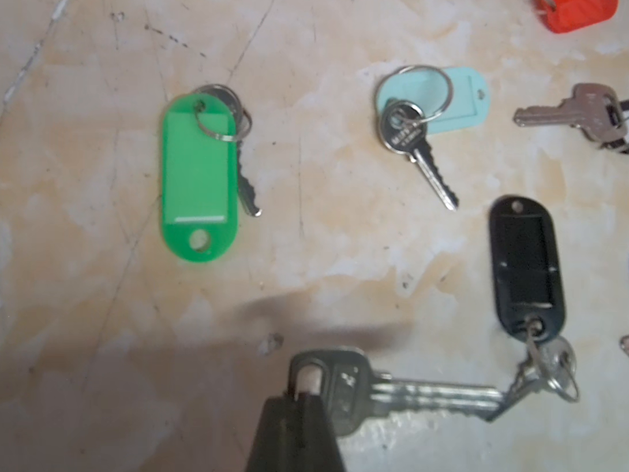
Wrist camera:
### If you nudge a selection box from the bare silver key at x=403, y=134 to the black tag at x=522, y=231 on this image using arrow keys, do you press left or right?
Right.

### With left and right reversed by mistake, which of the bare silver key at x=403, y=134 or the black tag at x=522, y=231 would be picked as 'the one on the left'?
The black tag.

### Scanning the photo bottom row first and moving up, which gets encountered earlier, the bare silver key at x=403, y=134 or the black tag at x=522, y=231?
The black tag.

